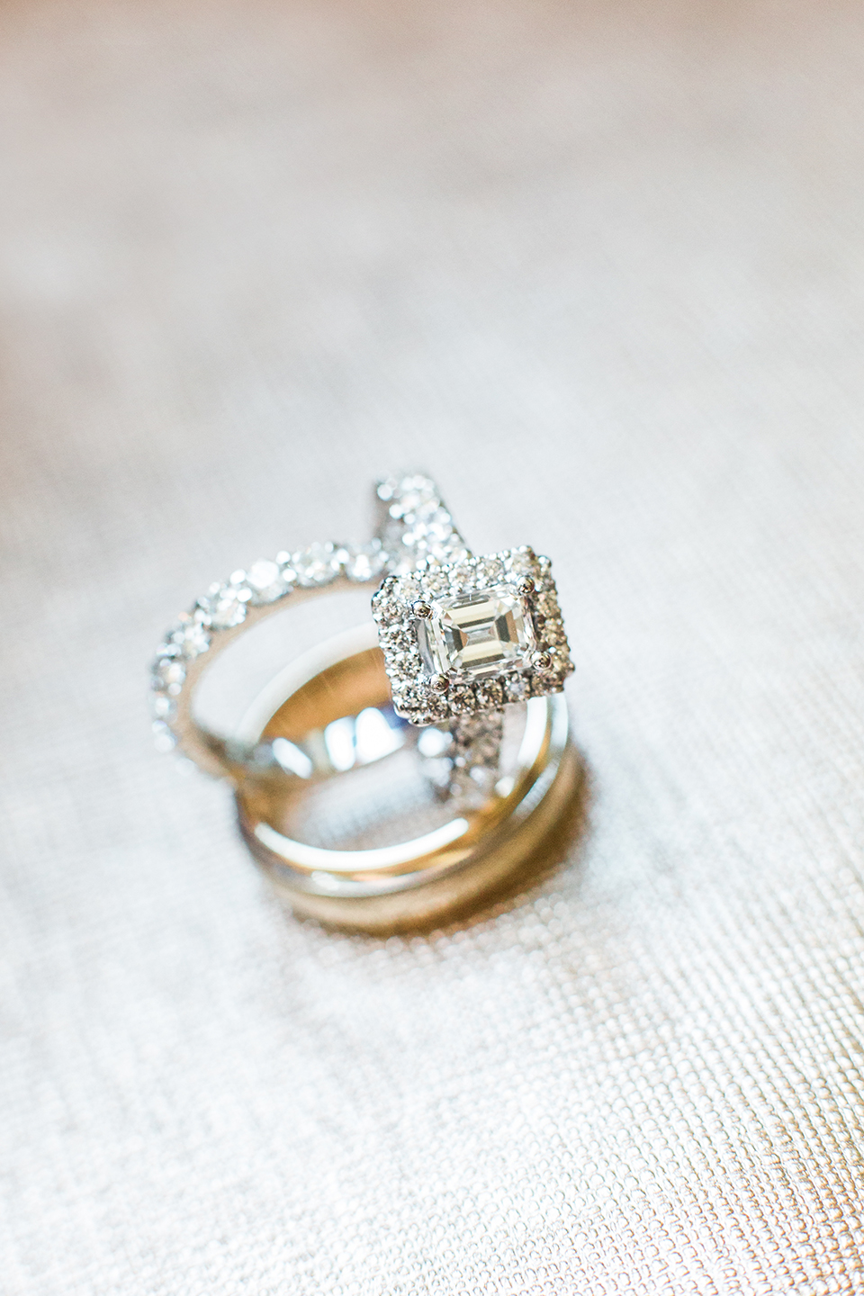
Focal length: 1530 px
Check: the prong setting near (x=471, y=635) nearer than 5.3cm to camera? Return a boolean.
False
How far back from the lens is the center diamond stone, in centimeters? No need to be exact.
9cm
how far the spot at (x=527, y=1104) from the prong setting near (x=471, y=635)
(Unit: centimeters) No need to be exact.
3cm
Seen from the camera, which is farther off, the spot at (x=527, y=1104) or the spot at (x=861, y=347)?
The spot at (x=861, y=347)
